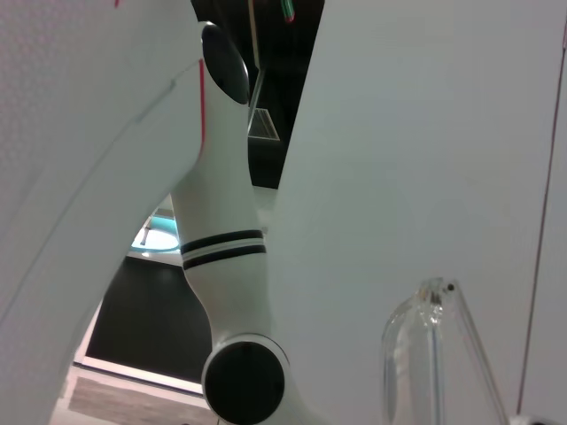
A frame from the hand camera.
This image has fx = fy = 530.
What's the distance from my viewpoint to the spot at column 418, row 31? Tell me briefly.
91.1 cm from the camera.

What's the range from the camera to the spot at column 529, row 21? Tell me briefly.
That's 87.3 cm.

Camera-to-spot at column 94, row 369 range? Tell me briefly.
About 512.3 cm from the camera.

Has the spot at column 516, row 109 got more than 180 cm of space between it and the camera? True or false?
false

From this vantage point, how far off is the spot at column 438, row 73? Tell me briefly.
87.6 cm, roughly.

Let me know the depth of the spot at column 508, row 32. Tell me briefly.
It's 87.4 cm away.

what is distance of the spot at column 412, row 135 to the camera
Tell me briefly.
The spot at column 412, row 135 sits about 84.9 cm away.

